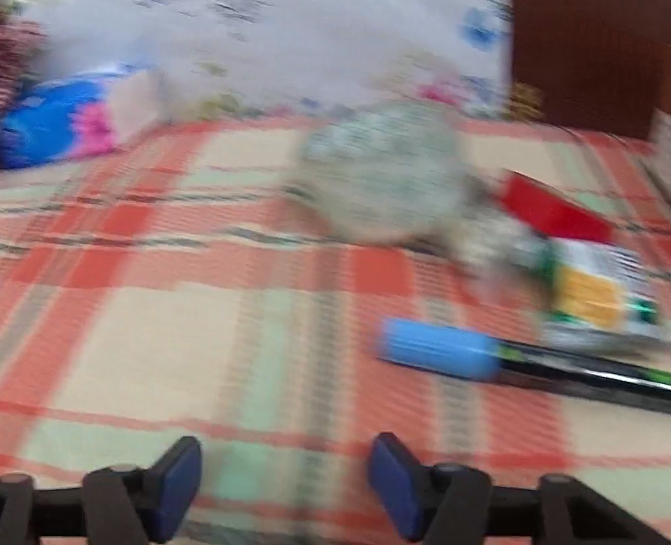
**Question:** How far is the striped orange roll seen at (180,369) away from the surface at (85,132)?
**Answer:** No striped orange roll visible.

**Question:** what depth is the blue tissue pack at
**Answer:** Around 35.3 cm.

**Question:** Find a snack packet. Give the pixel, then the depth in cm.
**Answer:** (597,300), 18.7 cm

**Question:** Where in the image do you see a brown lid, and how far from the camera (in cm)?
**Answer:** No brown lid in this image.

